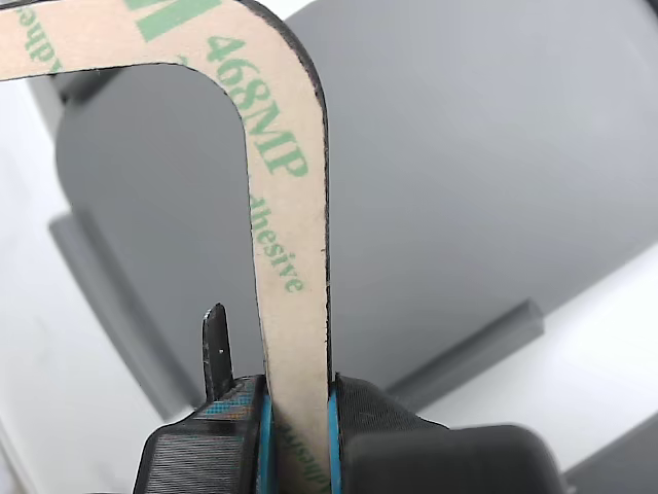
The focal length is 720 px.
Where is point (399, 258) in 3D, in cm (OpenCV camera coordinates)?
(2.0, -0.2, 24.7)

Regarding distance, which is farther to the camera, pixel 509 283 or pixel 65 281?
pixel 65 281

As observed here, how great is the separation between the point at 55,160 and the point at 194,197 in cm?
7.7

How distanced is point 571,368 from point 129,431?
0.698ft

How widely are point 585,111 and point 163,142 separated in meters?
0.159

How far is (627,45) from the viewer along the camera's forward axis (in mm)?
221

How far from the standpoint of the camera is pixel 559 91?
0.757 ft

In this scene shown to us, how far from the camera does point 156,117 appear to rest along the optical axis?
0.874 ft

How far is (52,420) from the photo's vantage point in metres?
0.349

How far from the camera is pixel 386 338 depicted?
25.0 centimetres

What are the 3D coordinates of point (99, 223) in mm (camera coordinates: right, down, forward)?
(-100, -16, 279)

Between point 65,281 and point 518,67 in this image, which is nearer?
point 518,67

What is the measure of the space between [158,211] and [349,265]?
0.260ft

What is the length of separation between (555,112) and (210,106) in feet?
0.419

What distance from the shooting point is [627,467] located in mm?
287

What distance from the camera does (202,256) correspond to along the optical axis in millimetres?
266

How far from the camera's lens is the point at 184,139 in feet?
0.867

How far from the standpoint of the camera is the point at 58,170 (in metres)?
0.287

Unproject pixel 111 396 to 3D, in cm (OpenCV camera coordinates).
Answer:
(-11.3, 6.6, 32.9)

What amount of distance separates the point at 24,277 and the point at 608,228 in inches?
10.86
